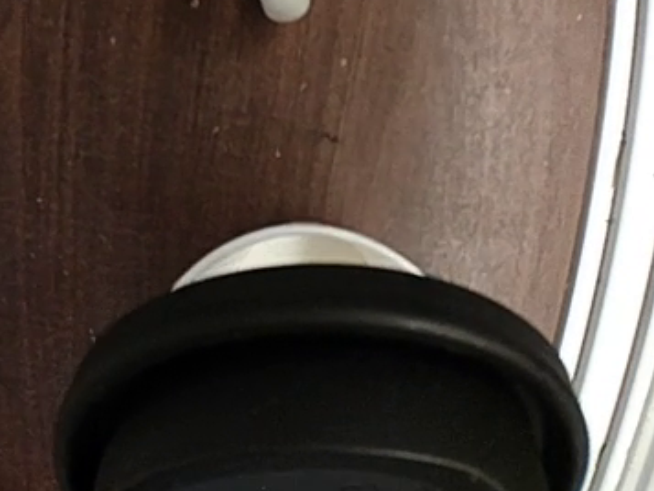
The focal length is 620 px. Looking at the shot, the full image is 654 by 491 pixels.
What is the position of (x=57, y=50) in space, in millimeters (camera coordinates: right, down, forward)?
(-119, -86, 246)

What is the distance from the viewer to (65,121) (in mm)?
251

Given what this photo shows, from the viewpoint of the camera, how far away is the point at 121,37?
9.68 inches

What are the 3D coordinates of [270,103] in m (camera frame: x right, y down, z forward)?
(-0.024, -0.060, 0.253)

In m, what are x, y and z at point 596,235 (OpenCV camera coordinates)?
(0.125, -0.004, 0.268)

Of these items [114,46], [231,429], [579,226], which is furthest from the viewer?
[579,226]

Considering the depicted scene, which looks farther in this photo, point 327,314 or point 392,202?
point 392,202

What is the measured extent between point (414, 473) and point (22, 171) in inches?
9.68

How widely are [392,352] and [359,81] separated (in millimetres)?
198

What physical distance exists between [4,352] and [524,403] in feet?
0.867

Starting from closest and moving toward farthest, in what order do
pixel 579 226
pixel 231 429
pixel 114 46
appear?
pixel 231 429 < pixel 114 46 < pixel 579 226

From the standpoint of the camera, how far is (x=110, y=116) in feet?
0.825

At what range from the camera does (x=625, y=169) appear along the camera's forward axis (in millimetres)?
263

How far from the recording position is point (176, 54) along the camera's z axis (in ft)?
0.814

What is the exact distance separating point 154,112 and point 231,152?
0.038 m

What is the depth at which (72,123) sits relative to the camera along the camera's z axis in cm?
25.1

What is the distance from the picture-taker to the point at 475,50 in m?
0.252

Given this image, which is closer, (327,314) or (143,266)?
(327,314)

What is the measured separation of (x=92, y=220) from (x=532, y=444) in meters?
0.227

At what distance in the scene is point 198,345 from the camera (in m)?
0.071

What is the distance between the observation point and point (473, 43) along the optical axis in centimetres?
25.2
